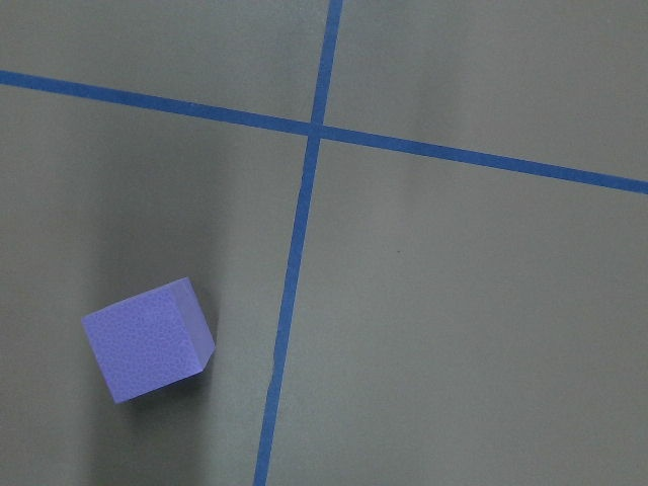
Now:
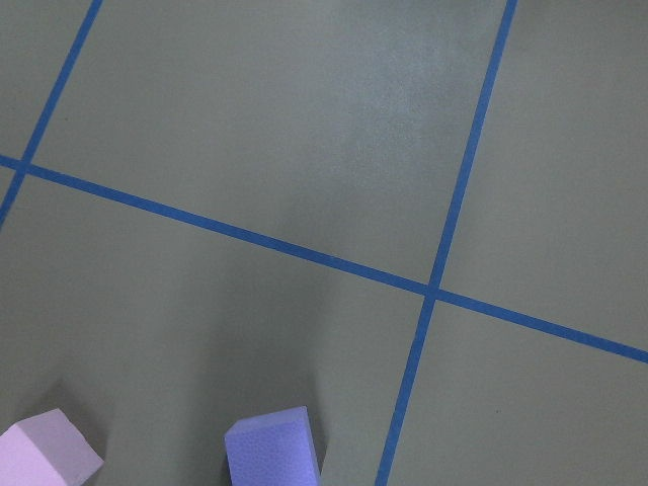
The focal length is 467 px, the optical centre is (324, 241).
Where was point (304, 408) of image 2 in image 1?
[185, 279]
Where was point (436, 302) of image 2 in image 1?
[321, 141]
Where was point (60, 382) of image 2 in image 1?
out of view
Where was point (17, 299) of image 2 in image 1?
out of view
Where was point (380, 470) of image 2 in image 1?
[280, 330]
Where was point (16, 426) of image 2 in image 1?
out of view
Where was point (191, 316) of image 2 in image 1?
[35, 196]
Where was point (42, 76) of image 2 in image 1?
out of view
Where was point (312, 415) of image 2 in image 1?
[197, 285]
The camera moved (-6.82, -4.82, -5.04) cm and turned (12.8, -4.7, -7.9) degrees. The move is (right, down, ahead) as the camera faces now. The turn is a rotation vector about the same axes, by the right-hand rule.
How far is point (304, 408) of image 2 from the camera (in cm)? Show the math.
In image 1: (185, 279)
Lens distortion: small
Corrected for the turn = (185, 279) rotated by (-12.8, 4.7, 7.9) degrees = (210, 368)
Parallax in x = 210 - 304 = -94 px
Pixels from centre = 210 - 324 = -114 px
Depth = (focal length * move right - pixels from centre * move ahead) / parallax = (467 * (-6.82) - (-114) * (-5.04)) / (-94) = (-3184.94 - 574.56) / (-94) = -3759.5 / (-94) = 40.0 cm
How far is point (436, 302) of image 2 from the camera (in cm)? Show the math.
In image 1: (321, 141)
Lens distortion: small
Corrected for the turn = (321, 141) rotated by (-12.8, 4.7, 7.9) degrees = (365, 250)
Parallax in x = 365 - 436 = -71 px
Pixels from centre = 365 - 324 = 41 px
Depth = (focal length * move right - pixels from centre * move ahead) / parallax = (467 * (-6.82) - 41 * (-5.04)) / (-71) = (-3184.94 - (-206.64)) / (-71) = -2978.3 / (-71) = 41.9 cm
